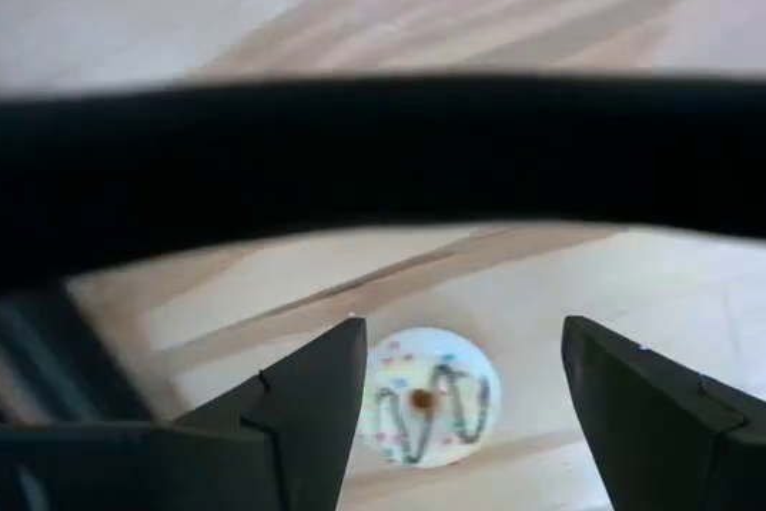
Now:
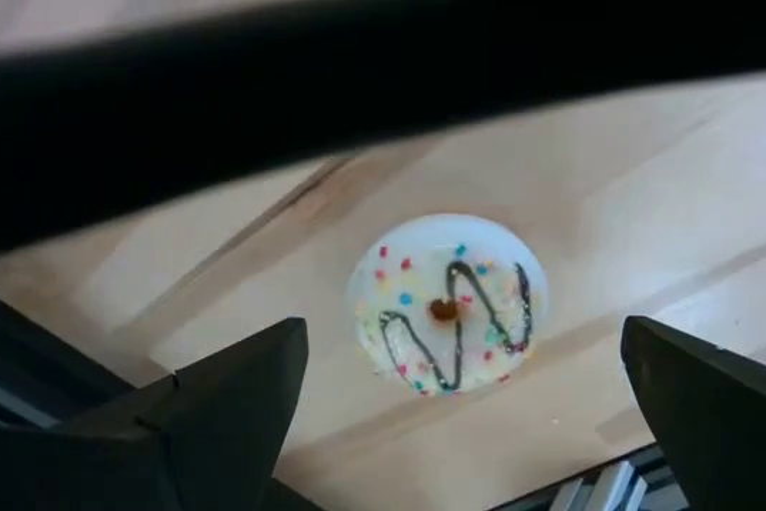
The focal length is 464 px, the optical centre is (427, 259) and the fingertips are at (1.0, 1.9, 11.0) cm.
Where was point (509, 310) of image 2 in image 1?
[471, 408]
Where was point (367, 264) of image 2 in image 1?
[379, 351]
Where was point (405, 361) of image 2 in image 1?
[385, 431]
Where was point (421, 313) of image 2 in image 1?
[407, 397]
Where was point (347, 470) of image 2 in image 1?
out of view
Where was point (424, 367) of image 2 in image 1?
[398, 439]
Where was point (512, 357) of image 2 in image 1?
[464, 447]
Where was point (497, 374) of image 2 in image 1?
[449, 459]
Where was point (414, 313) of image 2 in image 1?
[402, 394]
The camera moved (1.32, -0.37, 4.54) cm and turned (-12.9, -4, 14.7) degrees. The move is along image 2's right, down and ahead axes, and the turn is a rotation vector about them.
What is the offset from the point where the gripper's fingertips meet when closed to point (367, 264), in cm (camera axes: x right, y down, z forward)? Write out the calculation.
Same point in image 1: (379, 351)
Lens distortion: small
Without the rotation = (379, 351) rotated by (12.9, 4, -14.7) degrees = (423, 251)
Parallax in x = 423 − 367 = 56 px
Pixels from centre = 423 − 427 = -4 px
Depth = (focal length × move right − pixels from centre × move ahead) / parallax = (464 × 1.32 − (-4) × 4.54) / 56 = (612.48 − (-18.16)) / 56 = 630.64 / 56 = 11.3 cm
Right of the camera = (x − centre x) × depth / focal length = (367 − 427) × 11.3 / 464 = -1.5 cm
Down from the camera = (y − centre y) × depth / focal length = (264 − 259) × 11.3 / 464 = 0.1 cm
Offset = (right, down, depth) − fingertips = (-1.5, 0.1, 11.3) − (1.0, 1.9, 11.0) = (-2.5, -1.8, 0.3) cm
Is that point where the fingertips would close? maybe
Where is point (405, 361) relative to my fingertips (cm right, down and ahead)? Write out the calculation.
Same point in image 1: (385, 431)
Lens distortion: small
Without the rotation = (385, 431) rotated by (12.9, 4, -14.7) degrees = (448, 321)
Parallax in x = 448 − 405 = 43 px
Pixels from centre = 448 − 427 = 21 px
Depth = (focal length × move right − pixels from centre × move ahead) / parallax = (464 × 1.32 − 21 × 4.54) / 43 = (612.48 − 95.34) / 43 = 517.14 / 43 = 12.0 cm
Right of the camera = (x − centre x) × depth / focal length = (405 − 427) × 12.0 / 464 = -0.6 cm
Down from the camera = (y − centre y) × depth / focal length = (361 − 259) × 12.0 / 464 = 2.6 cm
Offset = (right, down, depth) − fingertips = (-0.6, 2.6, 12.0) − (1.0, 1.9, 11.0) = (-1.6, 0.7, 1.0) cm
Is that point where the fingertips would close? maybe
